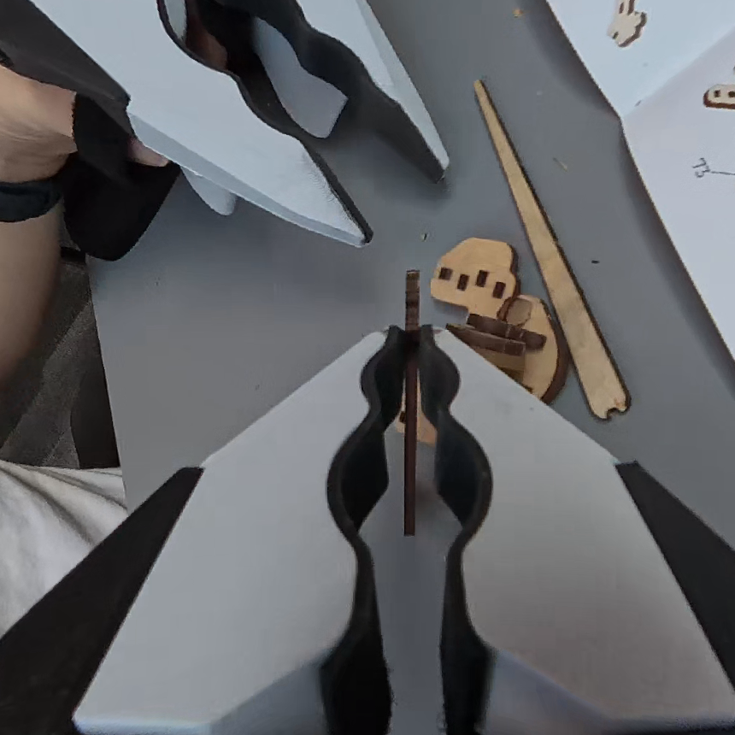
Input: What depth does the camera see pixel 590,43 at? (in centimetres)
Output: 16.2 cm
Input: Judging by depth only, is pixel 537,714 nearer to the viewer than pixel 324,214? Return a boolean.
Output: True
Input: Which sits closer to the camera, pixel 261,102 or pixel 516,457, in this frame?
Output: Pixel 516,457
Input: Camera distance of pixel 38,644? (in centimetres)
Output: 7.3 cm
